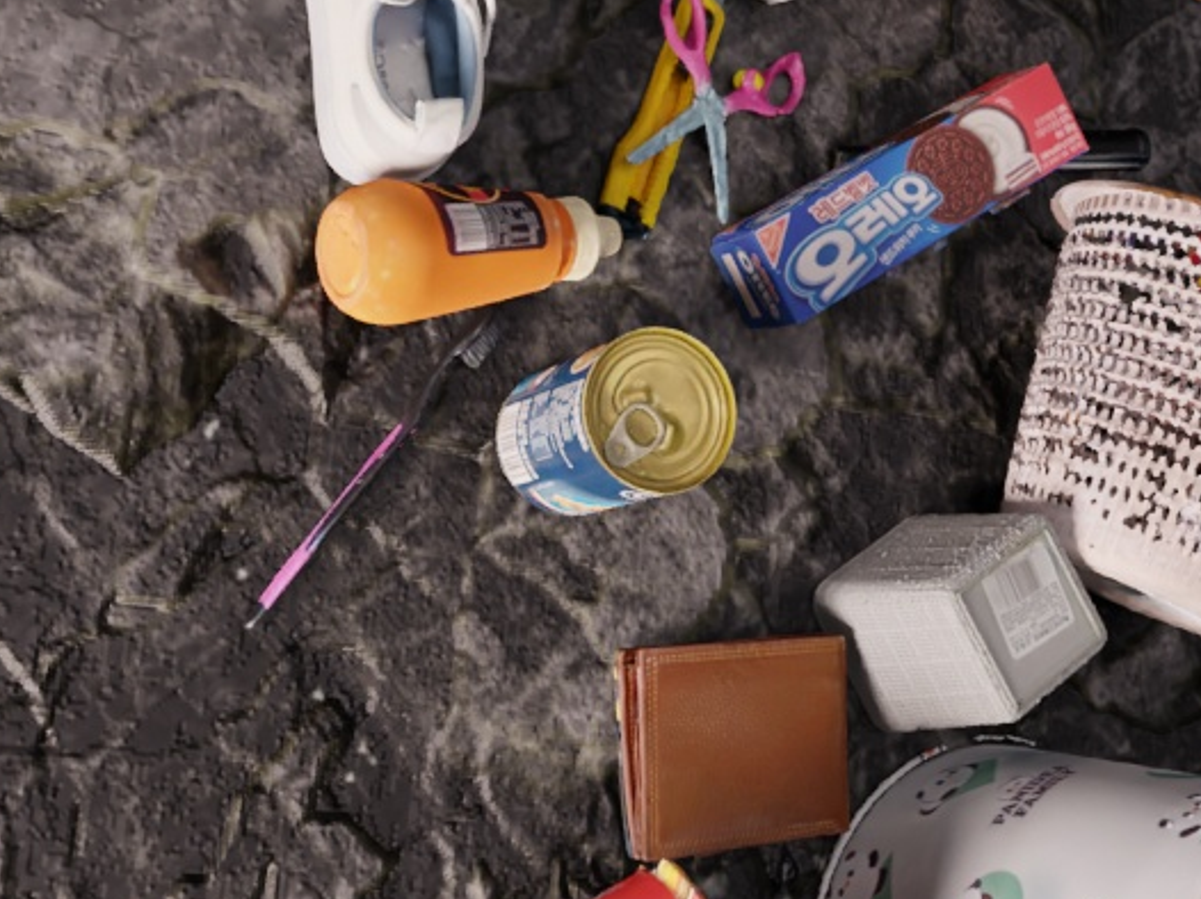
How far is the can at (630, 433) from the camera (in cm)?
97.8
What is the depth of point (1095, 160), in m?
1.179
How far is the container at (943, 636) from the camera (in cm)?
106.2
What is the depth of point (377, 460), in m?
0.957
